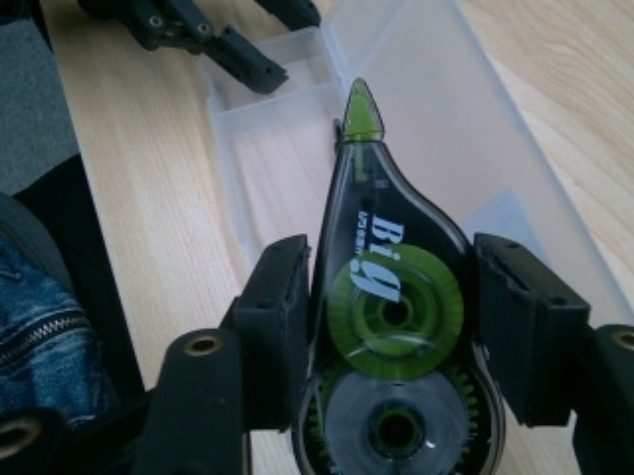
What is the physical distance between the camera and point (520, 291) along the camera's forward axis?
0.072 metres

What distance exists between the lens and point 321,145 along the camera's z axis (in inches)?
9.31

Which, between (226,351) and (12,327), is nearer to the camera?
(226,351)

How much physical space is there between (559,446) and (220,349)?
0.167 meters

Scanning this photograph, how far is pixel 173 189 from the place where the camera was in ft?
0.780

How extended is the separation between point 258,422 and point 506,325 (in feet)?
0.155

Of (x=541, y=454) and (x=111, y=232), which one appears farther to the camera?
(x=111, y=232)

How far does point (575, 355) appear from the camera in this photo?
66 mm

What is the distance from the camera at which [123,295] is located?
0.218 metres

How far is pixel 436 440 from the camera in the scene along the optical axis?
3.34 inches

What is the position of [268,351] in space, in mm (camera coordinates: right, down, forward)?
(-8, 19, 72)

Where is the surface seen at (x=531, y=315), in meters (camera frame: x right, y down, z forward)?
(0.035, 0.013, 0.068)

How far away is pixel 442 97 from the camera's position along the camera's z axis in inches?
9.38

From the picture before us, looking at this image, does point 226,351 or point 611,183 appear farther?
point 611,183

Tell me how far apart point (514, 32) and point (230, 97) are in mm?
174

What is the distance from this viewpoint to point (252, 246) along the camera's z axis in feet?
0.721

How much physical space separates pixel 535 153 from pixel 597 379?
0.612 ft

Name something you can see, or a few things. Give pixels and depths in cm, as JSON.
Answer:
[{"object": "box", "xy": [450, 119], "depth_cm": 23.2}, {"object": "green correction tape roller", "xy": [371, 189], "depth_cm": 9.1}]
